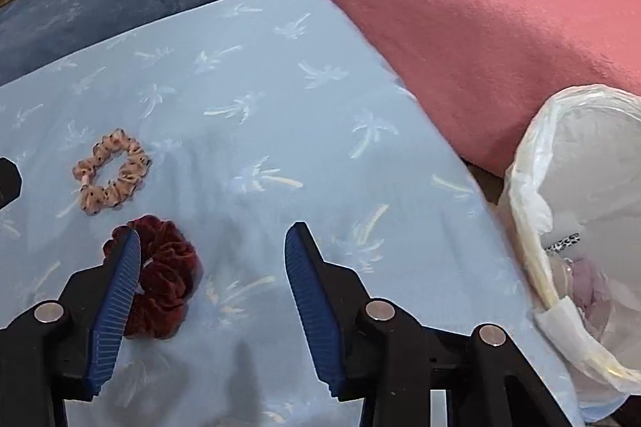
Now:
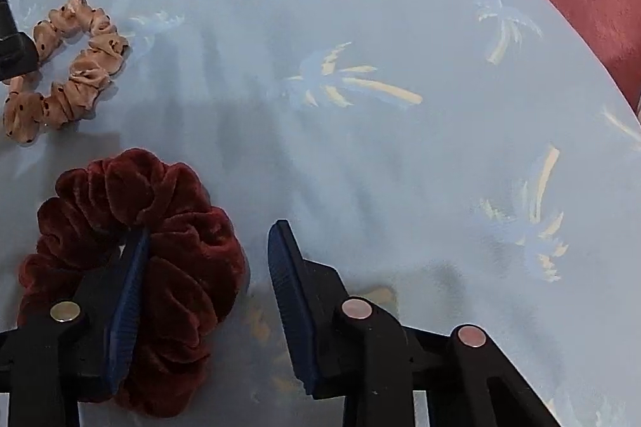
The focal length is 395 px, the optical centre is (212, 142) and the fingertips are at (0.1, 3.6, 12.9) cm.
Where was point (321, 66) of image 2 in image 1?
[252, 170]
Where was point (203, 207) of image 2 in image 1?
[177, 239]
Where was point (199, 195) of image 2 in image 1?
[176, 234]
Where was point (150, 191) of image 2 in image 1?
[153, 233]
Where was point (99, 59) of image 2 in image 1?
[134, 168]
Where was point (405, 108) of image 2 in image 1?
[293, 190]
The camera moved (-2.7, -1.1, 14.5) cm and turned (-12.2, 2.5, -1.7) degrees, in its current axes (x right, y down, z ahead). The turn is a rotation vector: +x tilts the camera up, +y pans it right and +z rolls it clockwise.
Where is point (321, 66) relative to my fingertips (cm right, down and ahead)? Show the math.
In image 1: (252, 170)
Lens distortion: small
Without the rotation = (252, 170) rotated by (12.2, -2.5, 1.7) degrees = (235, 86)
Disparity in x = 235 - 321 = -86 px
Pixels from centre = 235 - 212 = 23 px
Depth = (focal length * move right - pixels from centre * move ahead) / disparity = (395 * (-2.7) - 23 * 14.5) / (-86) = (-1066.5 - 333.5) / (-86) = -1400 / (-86) = 16.3 cm
Right of the camera ~ 4.7 cm
Down from the camera ~ -3.3 cm
From the fingertips = (right, down, depth) - fingertips = (4.7, -3.3, 16.3) - (0.1, 3.6, 12.9) = (4.6, -6.9, 3.4) cm
Between the fingers? no
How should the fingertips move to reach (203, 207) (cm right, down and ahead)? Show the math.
In image 1: (177, 239)
Lens distortion: too large to triangulate
Depth ~ 12.7 cm
Right of the camera = (x - centre x) * depth / focal length = (203 - 212) * 12.7 / 395 = -0.3 cm
Down from the camera = (y - centre y) * depth / focal length = (207 - 142) * 12.7 / 395 = 2.1 cm
From the fingertips = (right, down, depth) - fingertips = (-0.3, 2.1, 12.7) - (0.1, 3.6, 12.9) = (-0.4, -1.5, -0.2) cm
Between the fingers? maybe
